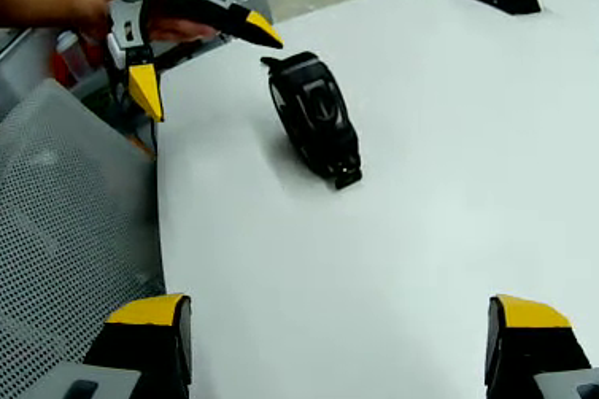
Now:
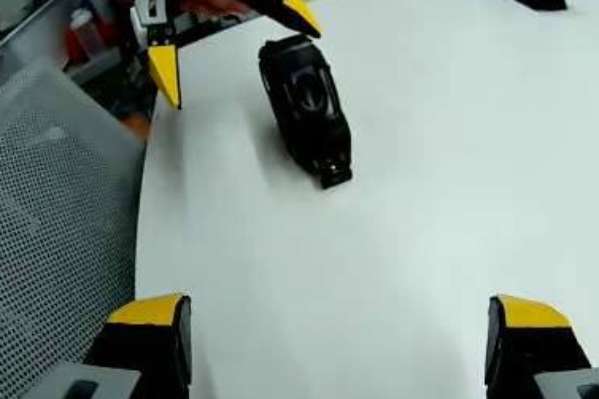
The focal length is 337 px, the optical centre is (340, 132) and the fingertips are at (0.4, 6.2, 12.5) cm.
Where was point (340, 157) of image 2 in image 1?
[350, 160]
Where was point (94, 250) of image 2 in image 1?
[114, 267]
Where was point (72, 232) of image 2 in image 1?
[91, 251]
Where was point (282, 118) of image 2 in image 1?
[294, 129]
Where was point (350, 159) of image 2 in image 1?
[359, 161]
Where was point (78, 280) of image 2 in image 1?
[102, 298]
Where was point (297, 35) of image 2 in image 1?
[305, 53]
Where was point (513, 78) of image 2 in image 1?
[497, 80]
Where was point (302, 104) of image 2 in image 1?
[316, 114]
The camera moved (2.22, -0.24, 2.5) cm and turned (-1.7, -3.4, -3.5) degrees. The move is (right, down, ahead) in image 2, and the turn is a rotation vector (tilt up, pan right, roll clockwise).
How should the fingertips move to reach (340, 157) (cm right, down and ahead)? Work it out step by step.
Match in image 1: (350, 160)
Lens distortion: small
Corrected for the turn = (350, 160) rotated by (1.7, 3.4, 3.5) degrees = (369, 151)
Parallax in x = 369 - 340 = 29 px
Pixels from centre = 369 - 340 = 29 px
Depth = (focal length × move right - pixels from centre × move ahead) / parallax = (337 × 2.22 - 29 × 2.5) / 29 = (748.14 - 72.5) / 29 = 675.64 / 29 = 23.3 cm
Right of the camera = (x - centre x) × depth / focal length = (340 - 340) × 23.3 / 337 = 0.0 cm
Down from the camera = (y - centre y) × depth / focal length = (157 - 132) × 23.3 / 337 = 1.7 cm
From the fingertips = (right, down, depth) - fingertips = (0.0, 1.7, 23.3) - (0.4, 6.2, 12.5) = (-0.4, -4.5, 10.8) cm
Would closing now pinch that exact spot? no
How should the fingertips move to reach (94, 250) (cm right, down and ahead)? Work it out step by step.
Match in image 1: (114, 267)
Lens distortion: too large to triangulate
Depth ≈ 20.9 cm
Right of the camera ≈ -20.1 cm
Down from the camera ≈ 9.6 cm
From the fingertips = (right, down, depth) - fingertips = (-20.1, 9.6, 20.9) - (0.4, 6.2, 12.5) = (-20.5, 3.4, 8.4) cm
Would closing now pinch that exact spot? no
